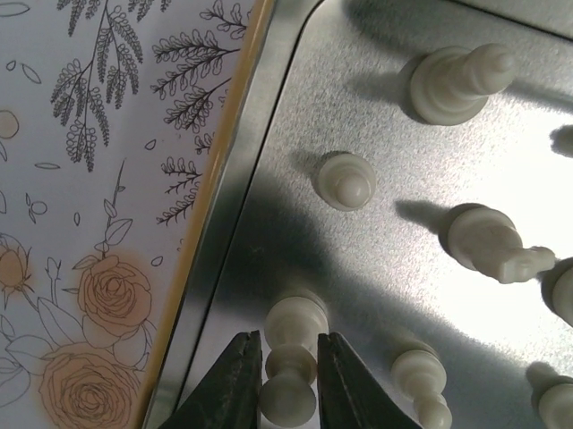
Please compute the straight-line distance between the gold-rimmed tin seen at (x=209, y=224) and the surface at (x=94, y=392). Approximately 80 mm.
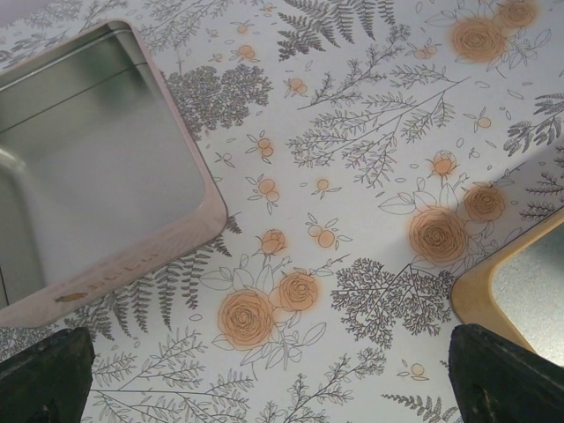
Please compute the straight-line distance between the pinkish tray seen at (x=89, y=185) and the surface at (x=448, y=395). Approximately 310 mm.
